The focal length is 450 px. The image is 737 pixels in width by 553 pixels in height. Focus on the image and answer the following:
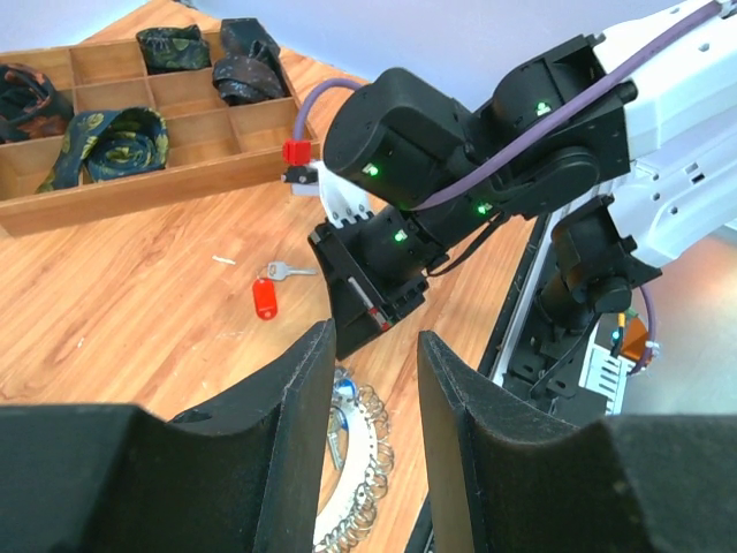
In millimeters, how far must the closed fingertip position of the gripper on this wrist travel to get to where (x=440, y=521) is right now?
69

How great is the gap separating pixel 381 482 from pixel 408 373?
0.10 metres

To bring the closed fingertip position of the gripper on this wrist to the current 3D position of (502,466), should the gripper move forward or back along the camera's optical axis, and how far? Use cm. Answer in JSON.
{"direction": "back", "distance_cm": 10.2}

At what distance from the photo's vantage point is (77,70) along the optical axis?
1.908 feet

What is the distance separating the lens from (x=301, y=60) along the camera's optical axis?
697mm

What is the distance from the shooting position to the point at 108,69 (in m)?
0.60

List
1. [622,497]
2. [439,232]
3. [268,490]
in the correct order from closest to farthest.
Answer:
[622,497], [268,490], [439,232]

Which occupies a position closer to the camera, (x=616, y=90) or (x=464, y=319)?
(x=616, y=90)

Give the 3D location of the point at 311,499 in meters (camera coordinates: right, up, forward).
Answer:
(-0.015, -0.052, 0.105)

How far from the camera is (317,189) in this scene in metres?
0.36

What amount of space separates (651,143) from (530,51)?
17.14 inches

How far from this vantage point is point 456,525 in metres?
0.07

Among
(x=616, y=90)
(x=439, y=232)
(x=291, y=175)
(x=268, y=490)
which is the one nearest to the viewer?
(x=268, y=490)

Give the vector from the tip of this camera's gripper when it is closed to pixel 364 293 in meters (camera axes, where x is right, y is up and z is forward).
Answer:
(-0.008, 0.009, 0.190)

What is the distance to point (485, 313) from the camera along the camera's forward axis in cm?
49.5

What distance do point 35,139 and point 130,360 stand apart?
0.28 metres

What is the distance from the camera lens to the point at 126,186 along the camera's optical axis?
1.566ft

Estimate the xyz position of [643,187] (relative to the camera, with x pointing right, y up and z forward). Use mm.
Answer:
(209, 73, 348)

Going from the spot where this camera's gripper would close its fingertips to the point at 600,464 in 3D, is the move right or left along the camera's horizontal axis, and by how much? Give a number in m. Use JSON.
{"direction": "right", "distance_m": 0.018}

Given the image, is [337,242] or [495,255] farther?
[495,255]

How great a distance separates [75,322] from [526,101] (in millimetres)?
446

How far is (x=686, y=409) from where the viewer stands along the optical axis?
46.2 centimetres

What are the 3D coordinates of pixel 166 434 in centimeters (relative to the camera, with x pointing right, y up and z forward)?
(-1.9, -1.4, 4.0)

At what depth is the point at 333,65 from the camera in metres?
0.76

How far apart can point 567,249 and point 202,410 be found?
390mm

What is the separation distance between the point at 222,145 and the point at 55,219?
0.21 m

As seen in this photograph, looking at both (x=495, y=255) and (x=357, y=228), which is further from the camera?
(x=495, y=255)
